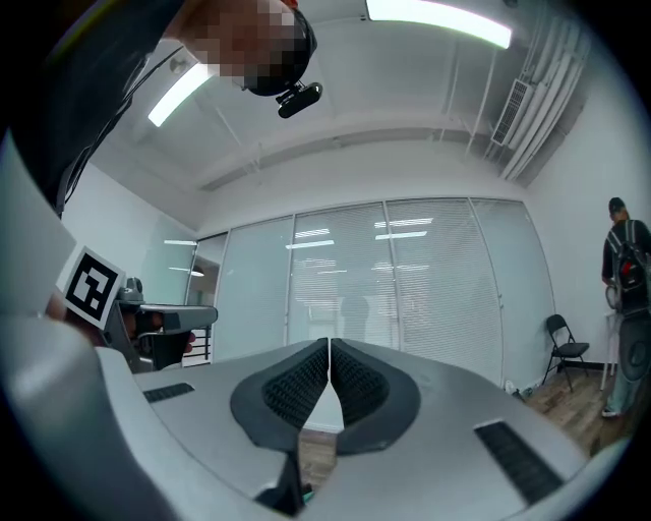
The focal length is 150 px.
* **the surface at (412, 268) to the surface at (405, 340) dist:** 0.64 metres
* **the surface at (438, 288) z distance from camera:** 1.20 metres
* **lens-to-surface at (405, 340) distance:** 1.14 metres
* **proximity winner the surface at (305, 135) vs the surface at (412, 268):** The surface at (412, 268)
* **the surface at (455, 253) ↔ the surface at (369, 339) distance:** 1.15 metres
